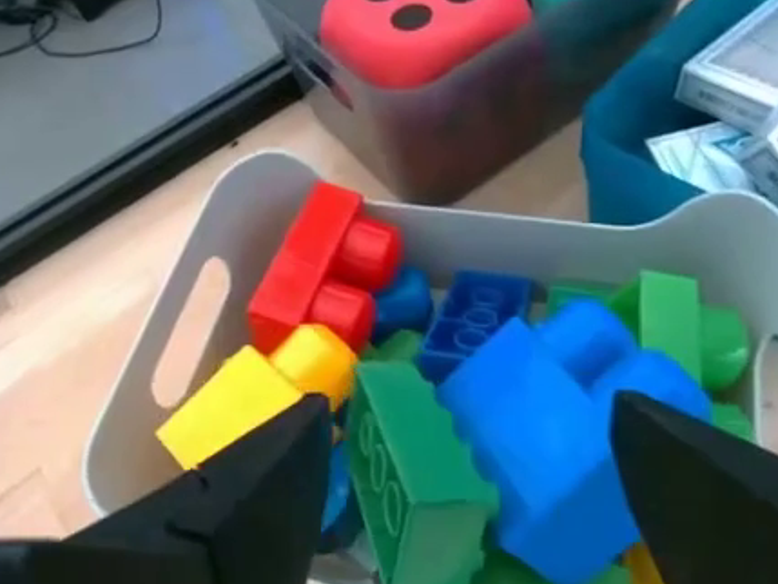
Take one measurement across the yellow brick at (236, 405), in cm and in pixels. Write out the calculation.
Actual span ≈ 4.0 cm
Endpoints: (179, 462), (273, 369)
Apparent span = sqrt((273 - 179)^2 + (462 - 369)^2) = 132 px
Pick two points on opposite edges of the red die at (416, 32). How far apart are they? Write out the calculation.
Actual span ≈ 8.2 cm
Endpoints: (321, 32), (512, 32)
Apparent span = 512 - 321 = 191 px
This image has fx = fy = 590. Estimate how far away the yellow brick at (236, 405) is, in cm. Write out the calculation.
Distance from the camera = focal length * actual span / apparent span = 590 * 4.0 / 132 = 17.9 cm
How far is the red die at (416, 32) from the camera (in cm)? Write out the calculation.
Distance from the camera = focal length * actual span / apparent span = 590 * 8.2 / 191 = 25.3 cm
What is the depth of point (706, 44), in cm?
27.4
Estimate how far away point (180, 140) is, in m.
0.332
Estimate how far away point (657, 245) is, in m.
0.207
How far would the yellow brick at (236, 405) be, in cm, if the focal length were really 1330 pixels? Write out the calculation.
Distance from the camera = focal length * actual span / apparent span = 1330 * 4.0 / 132 = 40.3 cm
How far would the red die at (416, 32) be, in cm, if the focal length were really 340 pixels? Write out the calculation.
Distance from the camera = focal length * actual span / apparent span = 340 * 8.2 / 191 = 14.6 cm
